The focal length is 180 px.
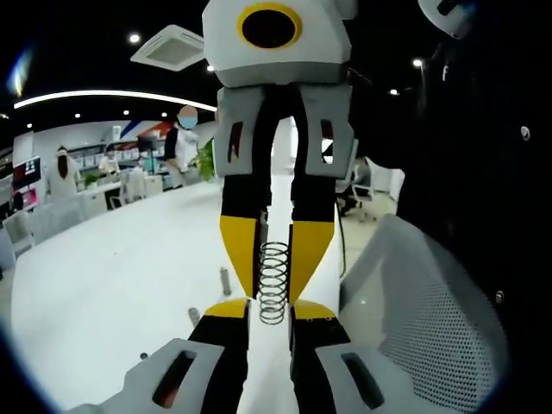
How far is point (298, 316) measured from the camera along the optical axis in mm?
81

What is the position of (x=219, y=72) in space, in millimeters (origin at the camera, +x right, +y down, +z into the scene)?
(-31, -80, 78)

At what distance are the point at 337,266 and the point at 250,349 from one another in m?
0.264

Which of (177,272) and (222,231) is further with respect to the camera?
(177,272)

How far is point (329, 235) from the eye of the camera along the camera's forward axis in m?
0.085

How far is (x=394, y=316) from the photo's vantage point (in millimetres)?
170

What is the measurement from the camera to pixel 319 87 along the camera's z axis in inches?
3.42

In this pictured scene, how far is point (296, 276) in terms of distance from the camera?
8.9 cm

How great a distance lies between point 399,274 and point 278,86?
0.848 ft

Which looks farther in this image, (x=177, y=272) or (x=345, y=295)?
(x=177, y=272)

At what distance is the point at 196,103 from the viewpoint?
3831 mm

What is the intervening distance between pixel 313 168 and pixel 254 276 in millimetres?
64

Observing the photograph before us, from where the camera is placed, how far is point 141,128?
3652 mm

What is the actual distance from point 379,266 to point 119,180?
310.8 cm

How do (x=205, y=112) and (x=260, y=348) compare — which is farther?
(x=205, y=112)

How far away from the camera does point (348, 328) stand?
0.773 ft

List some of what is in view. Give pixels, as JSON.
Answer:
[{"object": "white mesh chair", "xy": [431, 328]}]

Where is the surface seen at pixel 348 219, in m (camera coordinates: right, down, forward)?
(1.252, 0.089, 2.858)
